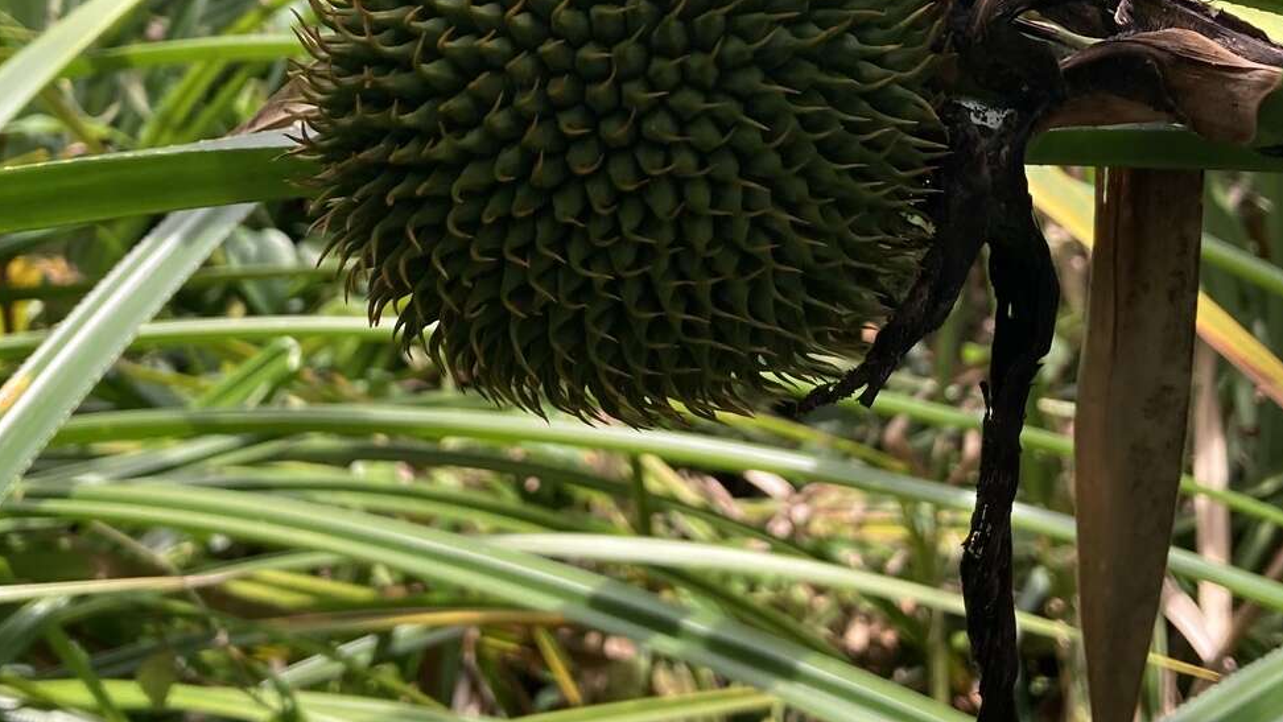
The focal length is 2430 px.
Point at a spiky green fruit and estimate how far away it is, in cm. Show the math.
Location: (621, 131)
Edges: (312, 61), (923, 197)
Size in pixels = sqrt((923 - 312)^2 + (197 - 61)^2) = 626 px
Actual size: about 14.0 cm
Distance from the camera = focal length * actual size / size in pixels = 2430 * 14.0 / 626 = 54.3 cm
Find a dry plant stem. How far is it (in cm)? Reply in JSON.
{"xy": [987, 626], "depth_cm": 52.4}
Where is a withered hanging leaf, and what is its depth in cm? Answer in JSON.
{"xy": [1129, 461], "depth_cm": 56.4}
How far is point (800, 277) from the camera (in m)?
0.546
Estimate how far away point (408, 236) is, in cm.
55.8
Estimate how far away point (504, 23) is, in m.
0.550
